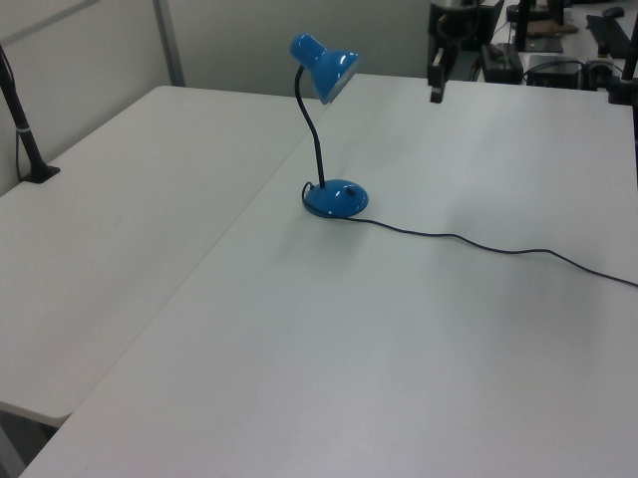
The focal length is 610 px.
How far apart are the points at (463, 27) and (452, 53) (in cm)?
5.1
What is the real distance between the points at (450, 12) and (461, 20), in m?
0.046
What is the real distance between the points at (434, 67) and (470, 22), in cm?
9.6
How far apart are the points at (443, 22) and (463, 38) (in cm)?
4.6
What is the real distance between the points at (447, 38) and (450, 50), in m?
0.036
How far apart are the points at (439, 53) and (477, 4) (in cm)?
9.9
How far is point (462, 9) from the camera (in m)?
1.031
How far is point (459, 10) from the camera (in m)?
1.030
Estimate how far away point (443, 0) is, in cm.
101.6
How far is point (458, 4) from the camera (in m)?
1.011
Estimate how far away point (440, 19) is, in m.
1.040
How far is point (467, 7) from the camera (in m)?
1.016
